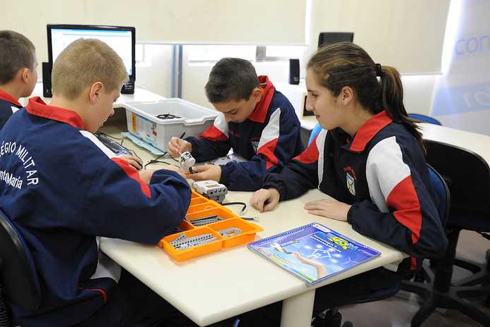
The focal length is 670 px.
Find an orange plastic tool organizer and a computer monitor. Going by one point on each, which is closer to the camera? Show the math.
Orange plastic tool organizer: pixel (208, 230), depth ~ 169.7 cm
Computer monitor: pixel (96, 32), depth ~ 274.7 cm
Compare the depths: 169.7 < 274.7
Closer: orange plastic tool organizer
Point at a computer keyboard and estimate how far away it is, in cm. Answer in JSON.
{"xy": [112, 144], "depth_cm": 239.1}
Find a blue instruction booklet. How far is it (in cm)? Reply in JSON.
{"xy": [312, 252], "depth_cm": 165.4}
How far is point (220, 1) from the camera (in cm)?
335.3
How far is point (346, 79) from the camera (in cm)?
184.0
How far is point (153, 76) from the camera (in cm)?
335.0
